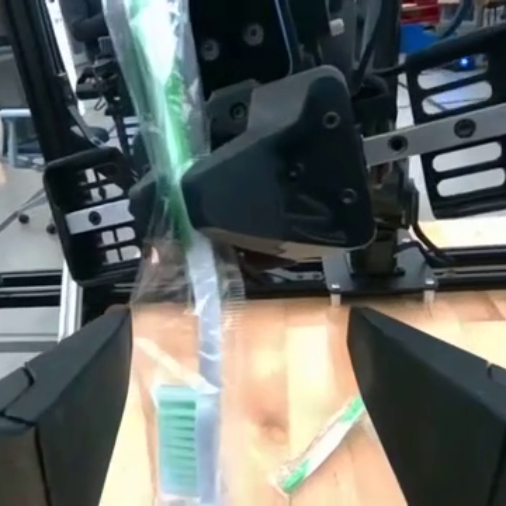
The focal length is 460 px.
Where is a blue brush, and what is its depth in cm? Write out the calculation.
Position in the image: (184, 402)
Edge pixels: (159, 444), (217, 444)
Span in pixels = 217 − 159 = 58 px
Real span ≈ 1.4 cm
Distance = focal length × real span / span in pixels = 460 × 1.4 / 58 = 11.1 cm
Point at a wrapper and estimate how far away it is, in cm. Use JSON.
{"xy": [187, 280], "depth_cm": 10.4}
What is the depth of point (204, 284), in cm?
10.3
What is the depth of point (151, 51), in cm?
9.9
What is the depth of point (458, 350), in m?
0.081
